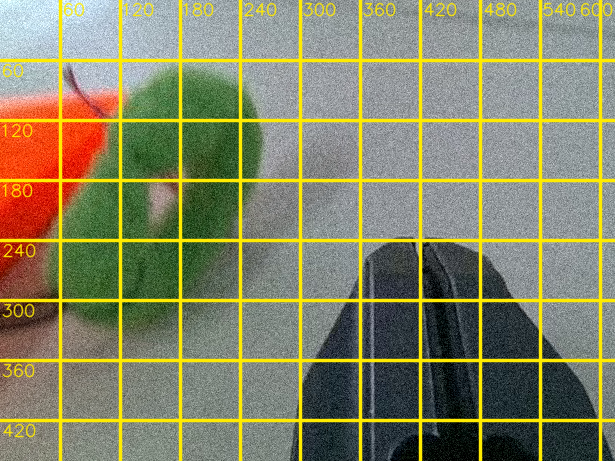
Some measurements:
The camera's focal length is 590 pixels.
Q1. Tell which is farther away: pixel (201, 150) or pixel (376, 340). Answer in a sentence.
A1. Of pixel (201, 150) and pixel (376, 340), the one sitting further away is pixel (201, 150).

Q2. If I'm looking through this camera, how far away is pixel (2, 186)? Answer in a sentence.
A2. In camera coordinates, pixel (2, 186) has a depth of 7.7 inches.

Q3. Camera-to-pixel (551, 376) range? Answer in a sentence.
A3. Looking through the camera, pixel (551, 376) is about 2.4 inches away.

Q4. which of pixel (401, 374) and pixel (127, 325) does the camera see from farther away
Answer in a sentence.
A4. Depth comparison of pixel (401, 374) and pixel (127, 325): the farther is pixel (127, 325).

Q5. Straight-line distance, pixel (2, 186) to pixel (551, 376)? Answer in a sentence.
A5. Pixel (2, 186) and pixel (551, 376) are 7.3 inches apart.

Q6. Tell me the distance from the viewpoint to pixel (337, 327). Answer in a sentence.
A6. The z-distance from the camera to pixel (337, 327) is 2.8 inches.

